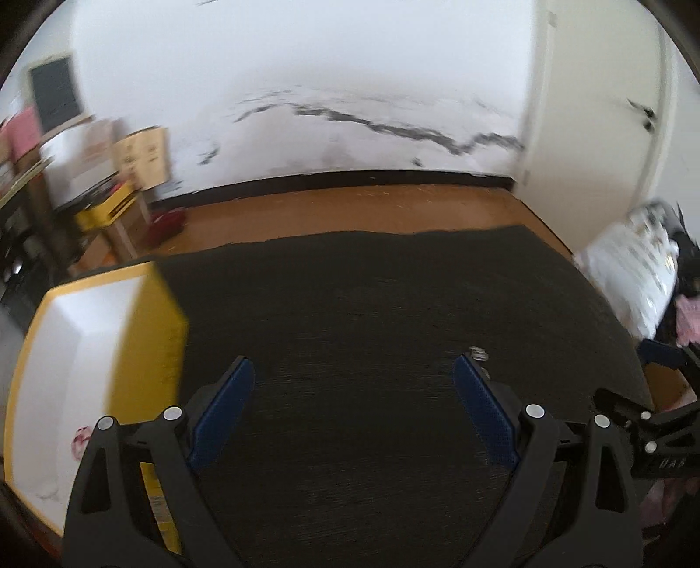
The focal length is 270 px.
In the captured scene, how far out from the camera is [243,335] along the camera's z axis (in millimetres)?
304

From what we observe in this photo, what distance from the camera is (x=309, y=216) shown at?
4.341 ft

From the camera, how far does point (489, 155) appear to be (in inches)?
57.74

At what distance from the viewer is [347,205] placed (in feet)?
4.58

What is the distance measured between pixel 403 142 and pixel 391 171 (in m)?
0.20

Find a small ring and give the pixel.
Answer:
[478, 352]

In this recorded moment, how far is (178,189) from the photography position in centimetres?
134.7

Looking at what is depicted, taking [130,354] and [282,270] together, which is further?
[282,270]

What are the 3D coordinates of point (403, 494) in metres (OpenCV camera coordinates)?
(0.047, 0.189, 0.182)

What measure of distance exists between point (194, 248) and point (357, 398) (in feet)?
4.03

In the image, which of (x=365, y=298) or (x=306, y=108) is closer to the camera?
(x=365, y=298)

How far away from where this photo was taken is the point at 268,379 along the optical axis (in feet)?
0.87

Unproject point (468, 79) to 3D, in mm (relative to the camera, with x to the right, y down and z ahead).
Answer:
(678, -1184, 1109)

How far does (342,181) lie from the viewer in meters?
1.51

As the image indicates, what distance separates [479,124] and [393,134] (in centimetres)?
57.0

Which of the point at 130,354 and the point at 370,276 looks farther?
the point at 370,276

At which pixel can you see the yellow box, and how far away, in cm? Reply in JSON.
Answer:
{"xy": [149, 341], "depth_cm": 21.2}

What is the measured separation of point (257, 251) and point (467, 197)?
4.911 ft

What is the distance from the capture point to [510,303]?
1.111ft
